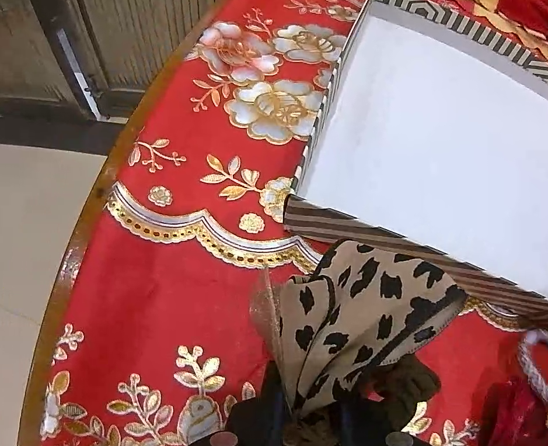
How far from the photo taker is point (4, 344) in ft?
2.911

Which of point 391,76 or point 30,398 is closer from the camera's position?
point 30,398

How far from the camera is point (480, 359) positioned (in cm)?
15.8

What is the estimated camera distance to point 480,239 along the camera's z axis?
18.5 cm

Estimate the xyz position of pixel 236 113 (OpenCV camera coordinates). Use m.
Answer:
(-0.023, -0.066, 0.211)

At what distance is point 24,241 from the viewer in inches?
40.40

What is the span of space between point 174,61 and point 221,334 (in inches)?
6.93

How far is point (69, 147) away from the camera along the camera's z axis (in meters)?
1.163

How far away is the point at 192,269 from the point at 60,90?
4.106 feet

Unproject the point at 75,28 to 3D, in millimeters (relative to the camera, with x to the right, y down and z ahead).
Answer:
(-590, -603, 839)

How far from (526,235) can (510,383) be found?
0.098 metres

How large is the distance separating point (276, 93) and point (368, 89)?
0.061 metres

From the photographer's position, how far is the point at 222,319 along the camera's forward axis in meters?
0.162

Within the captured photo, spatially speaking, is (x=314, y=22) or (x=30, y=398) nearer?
(x=30, y=398)

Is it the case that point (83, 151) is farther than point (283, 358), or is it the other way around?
point (83, 151)

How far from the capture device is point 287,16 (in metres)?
0.261

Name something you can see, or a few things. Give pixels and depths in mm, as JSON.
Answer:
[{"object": "striped box", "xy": [492, 139], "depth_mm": 219}, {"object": "red floral tablecloth", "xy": [171, 286], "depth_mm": 165}, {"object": "leopard-print fabric bow", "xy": [359, 310], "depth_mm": 95}]

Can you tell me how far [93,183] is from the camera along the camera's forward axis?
3.664 ft
